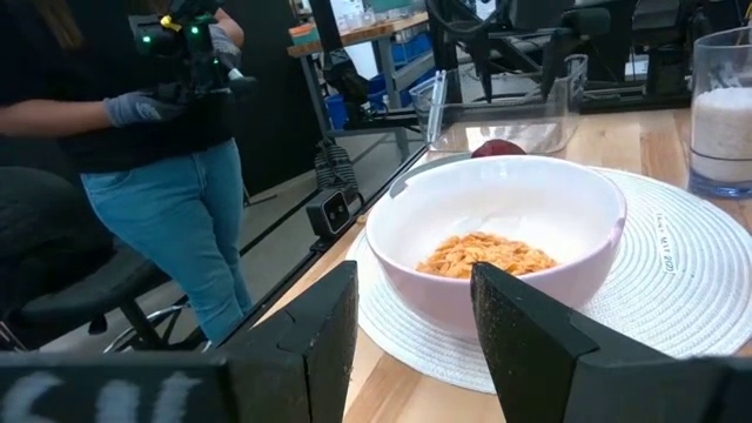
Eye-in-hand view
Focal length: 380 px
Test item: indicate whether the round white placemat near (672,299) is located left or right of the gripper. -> Right.
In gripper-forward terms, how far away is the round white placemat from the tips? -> 5.9 inches.
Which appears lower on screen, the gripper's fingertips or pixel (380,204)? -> The gripper's fingertips.
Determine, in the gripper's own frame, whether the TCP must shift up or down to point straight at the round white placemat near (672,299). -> Down.
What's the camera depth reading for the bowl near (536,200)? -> 13.2 inches.
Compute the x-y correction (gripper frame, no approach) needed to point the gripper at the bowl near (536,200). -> Right: 4.9 inches and down: 2.0 inches.
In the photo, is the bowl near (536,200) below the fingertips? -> No.
